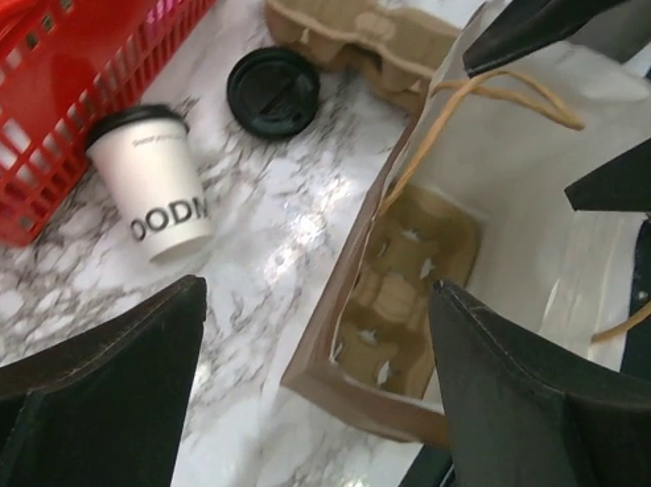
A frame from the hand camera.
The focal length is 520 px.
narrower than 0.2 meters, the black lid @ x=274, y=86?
yep
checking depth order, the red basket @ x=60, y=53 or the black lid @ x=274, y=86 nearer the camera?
the red basket
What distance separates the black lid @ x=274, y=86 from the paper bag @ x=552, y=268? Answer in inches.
13.3 inches
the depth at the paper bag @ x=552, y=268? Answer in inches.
11.8 inches
